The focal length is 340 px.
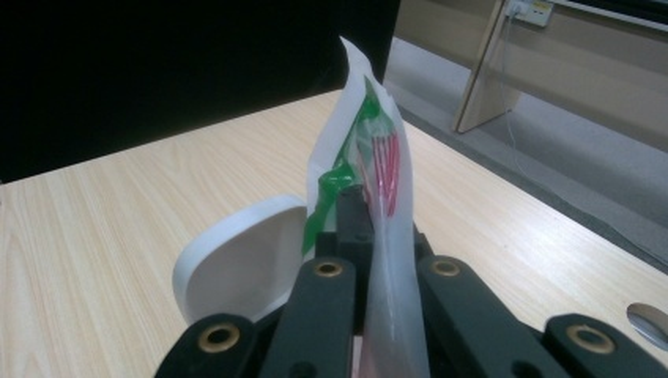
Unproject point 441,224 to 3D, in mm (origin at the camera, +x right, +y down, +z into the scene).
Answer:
(128, 40, 401)

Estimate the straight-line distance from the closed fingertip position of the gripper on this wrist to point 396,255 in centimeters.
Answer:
3.5

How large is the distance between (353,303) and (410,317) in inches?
0.58

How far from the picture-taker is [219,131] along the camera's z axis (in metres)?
0.500

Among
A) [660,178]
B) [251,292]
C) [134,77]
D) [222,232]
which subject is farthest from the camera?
[660,178]

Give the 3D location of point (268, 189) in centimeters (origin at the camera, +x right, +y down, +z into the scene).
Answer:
(-7.7, -0.1, 41.5)

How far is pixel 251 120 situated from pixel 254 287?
401 millimetres

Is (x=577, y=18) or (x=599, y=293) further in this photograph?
(x=577, y=18)

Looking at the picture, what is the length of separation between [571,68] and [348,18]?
94.8 cm

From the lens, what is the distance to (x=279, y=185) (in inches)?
16.65

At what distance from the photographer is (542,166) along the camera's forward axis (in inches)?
67.24

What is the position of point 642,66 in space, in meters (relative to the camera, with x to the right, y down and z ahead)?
(1.096, -0.439, 1.204)

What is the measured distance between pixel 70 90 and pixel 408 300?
2.323 feet

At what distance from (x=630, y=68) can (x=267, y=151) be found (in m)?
1.444

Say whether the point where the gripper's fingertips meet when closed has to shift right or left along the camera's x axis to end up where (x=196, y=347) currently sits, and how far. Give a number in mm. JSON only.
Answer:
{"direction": "left", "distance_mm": 32}

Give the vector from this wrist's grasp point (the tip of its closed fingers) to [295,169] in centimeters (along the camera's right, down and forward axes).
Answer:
(-5.7, -3.6, 33.5)

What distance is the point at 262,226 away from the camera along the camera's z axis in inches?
5.66

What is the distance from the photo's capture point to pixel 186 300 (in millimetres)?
133

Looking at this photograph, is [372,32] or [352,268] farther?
[372,32]

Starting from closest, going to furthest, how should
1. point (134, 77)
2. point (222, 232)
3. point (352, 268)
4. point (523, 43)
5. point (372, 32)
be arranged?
point (352, 268) → point (222, 232) → point (134, 77) → point (372, 32) → point (523, 43)

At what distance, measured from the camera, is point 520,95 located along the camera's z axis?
84.86 inches

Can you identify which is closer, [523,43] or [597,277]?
[597,277]

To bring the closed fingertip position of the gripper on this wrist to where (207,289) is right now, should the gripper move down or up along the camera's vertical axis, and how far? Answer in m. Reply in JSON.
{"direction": "down", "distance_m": 0.032}

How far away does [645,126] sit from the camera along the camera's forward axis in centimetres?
127.0

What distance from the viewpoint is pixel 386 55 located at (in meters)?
1.342

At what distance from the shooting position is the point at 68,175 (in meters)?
0.406

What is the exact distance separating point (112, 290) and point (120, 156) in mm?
208
